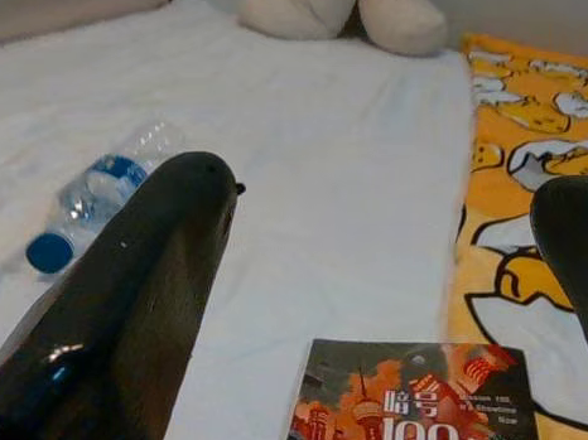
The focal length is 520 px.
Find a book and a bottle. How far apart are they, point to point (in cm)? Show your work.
Book: pixel (374, 399), depth ≈ 31.4 cm
Bottle: pixel (99, 193), depth ≈ 42.0 cm
Difference in the image plane ≈ 24.6 cm
Depth difference = 42.0 - 31.4 = 10.6 cm
Straight-line distance = √(difference in the image plane² + depth difference²) = √(24.6² + 10.6²) = 26.8 cm
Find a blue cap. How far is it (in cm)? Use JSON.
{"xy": [48, 254], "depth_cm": 37.2}
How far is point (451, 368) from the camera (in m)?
0.327
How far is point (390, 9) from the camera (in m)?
1.077
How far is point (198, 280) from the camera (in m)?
0.084
